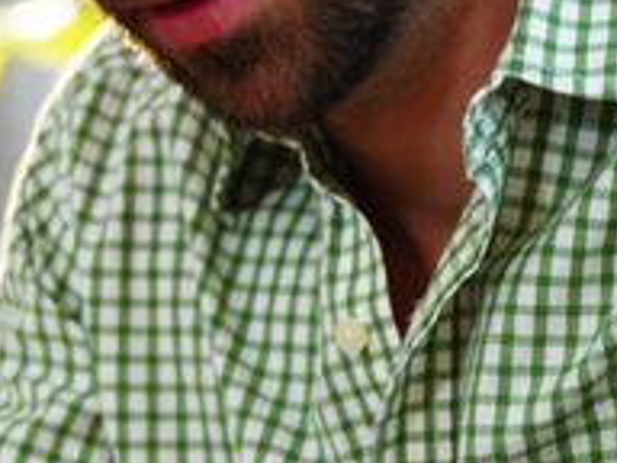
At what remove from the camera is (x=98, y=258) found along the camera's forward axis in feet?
5.12

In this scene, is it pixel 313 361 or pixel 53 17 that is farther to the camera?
pixel 53 17

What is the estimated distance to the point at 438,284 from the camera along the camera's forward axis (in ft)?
4.46

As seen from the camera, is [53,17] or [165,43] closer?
[165,43]

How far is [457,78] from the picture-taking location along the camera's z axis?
1.46m

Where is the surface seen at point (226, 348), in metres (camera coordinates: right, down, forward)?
(-0.04, 0.06, 1.51)

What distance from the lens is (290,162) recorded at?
1542 millimetres

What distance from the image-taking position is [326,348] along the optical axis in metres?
1.45

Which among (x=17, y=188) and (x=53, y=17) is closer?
(x=17, y=188)

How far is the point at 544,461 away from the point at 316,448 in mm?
145

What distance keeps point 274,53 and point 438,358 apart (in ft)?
0.54

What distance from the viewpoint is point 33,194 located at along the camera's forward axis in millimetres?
1614

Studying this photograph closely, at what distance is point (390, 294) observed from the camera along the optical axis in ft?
4.82

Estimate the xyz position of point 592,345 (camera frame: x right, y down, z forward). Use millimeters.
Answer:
(130, 52, 1332)

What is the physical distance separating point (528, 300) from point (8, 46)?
2.13m

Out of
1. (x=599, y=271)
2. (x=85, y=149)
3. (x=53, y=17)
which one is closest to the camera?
(x=599, y=271)

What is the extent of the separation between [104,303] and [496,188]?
0.30 m

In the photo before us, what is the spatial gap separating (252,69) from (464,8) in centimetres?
13

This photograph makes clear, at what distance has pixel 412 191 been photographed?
4.88ft

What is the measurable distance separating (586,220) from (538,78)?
0.23 ft

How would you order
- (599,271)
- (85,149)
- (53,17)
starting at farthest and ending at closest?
1. (53,17)
2. (85,149)
3. (599,271)

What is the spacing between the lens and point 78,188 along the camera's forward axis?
1594 mm

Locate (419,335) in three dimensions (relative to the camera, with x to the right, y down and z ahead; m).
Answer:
(0.05, 0.05, 1.37)
